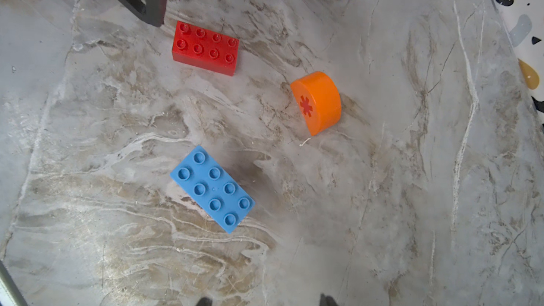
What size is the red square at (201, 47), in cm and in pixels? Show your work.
Actual size: about 6.3 cm
Edges: (173, 40), (237, 57)
Size in pixels = sqrt((237 - 173)^2 + (57 - 40)^2) = 66 px
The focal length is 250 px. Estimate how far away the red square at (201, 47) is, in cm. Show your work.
Depth = focal length * actual size / size in pixels = 250 * 6.3 / 66 = 23.9 cm
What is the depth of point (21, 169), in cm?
22.7
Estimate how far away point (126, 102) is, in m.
0.253
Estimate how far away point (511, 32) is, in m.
0.433
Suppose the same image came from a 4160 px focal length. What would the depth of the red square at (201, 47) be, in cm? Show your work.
Depth = focal length * actual size / size in pixels = 4160 * 6.3 / 66 = 397.1 cm
